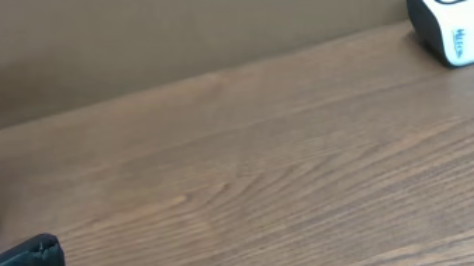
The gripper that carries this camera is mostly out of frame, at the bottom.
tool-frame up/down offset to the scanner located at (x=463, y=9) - Down 5 cm
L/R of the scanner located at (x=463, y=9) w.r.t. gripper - Right
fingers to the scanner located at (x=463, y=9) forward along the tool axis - 39 cm
